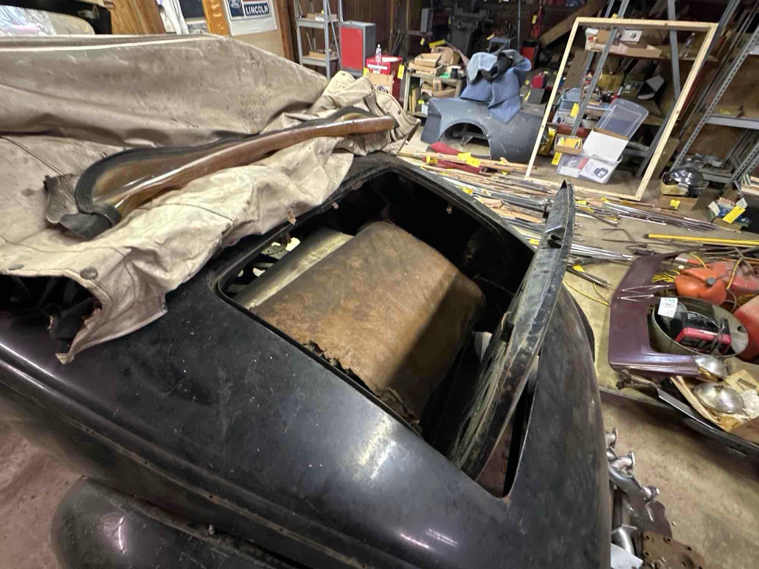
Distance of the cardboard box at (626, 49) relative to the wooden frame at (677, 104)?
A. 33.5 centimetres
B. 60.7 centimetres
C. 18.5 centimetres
B. 60.7 centimetres

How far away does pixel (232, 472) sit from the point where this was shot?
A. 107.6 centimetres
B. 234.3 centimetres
A. 107.6 centimetres

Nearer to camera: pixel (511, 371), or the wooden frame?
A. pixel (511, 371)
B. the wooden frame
A. pixel (511, 371)

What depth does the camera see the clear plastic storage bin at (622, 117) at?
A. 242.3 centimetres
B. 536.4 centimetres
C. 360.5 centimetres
C. 360.5 centimetres

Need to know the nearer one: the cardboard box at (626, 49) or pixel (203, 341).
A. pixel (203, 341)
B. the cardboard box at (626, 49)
A. pixel (203, 341)

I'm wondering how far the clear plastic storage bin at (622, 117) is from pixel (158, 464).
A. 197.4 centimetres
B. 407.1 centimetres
B. 407.1 centimetres

